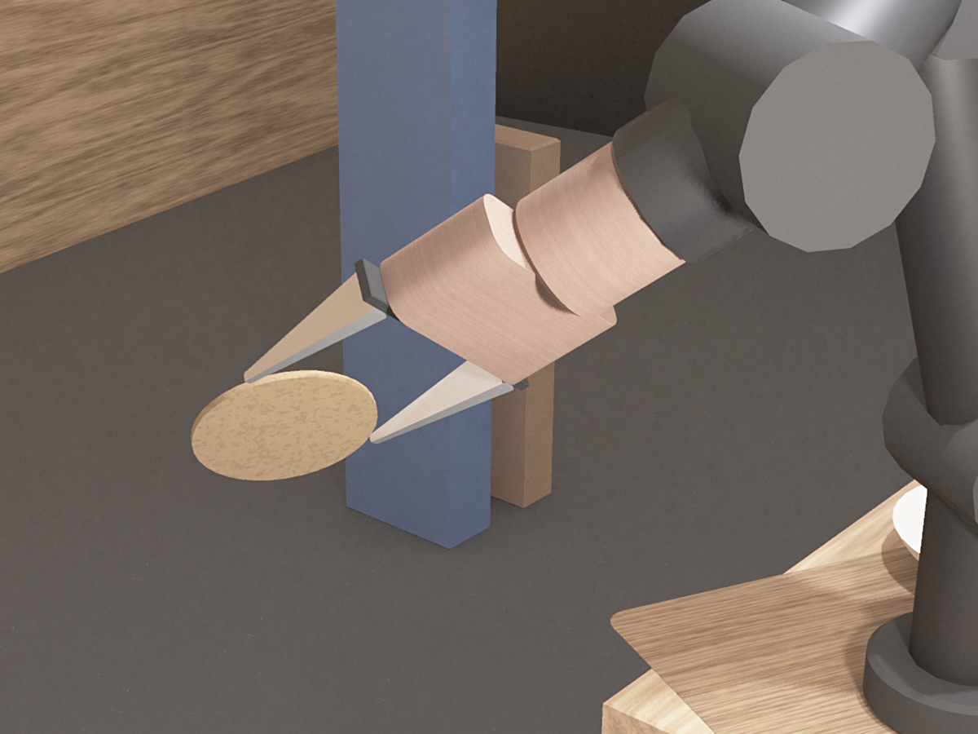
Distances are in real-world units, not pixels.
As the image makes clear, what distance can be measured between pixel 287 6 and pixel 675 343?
1538 mm

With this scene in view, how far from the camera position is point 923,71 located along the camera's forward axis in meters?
0.957

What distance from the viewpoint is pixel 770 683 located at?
1191mm

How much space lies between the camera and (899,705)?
1.130 m

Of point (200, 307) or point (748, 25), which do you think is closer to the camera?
point (748, 25)

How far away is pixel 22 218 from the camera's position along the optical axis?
3969mm

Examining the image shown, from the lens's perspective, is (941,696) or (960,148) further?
(941,696)

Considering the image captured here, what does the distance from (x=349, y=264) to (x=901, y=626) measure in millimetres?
1702

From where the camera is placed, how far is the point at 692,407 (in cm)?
334.6

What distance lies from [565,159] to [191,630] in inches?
95.36

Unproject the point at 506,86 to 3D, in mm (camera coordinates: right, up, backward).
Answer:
(49, 778, -5105)

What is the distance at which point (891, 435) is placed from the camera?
3.697 ft

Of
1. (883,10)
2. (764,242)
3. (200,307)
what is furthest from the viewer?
(764,242)

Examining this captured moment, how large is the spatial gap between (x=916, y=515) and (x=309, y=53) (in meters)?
3.538

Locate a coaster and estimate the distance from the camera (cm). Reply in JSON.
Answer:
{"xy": [284, 425], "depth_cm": 94.9}

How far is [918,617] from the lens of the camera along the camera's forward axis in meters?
1.141

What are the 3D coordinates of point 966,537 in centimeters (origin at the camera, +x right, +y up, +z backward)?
(28.3, -10.1, -109.3)

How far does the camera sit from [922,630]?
1.137 meters
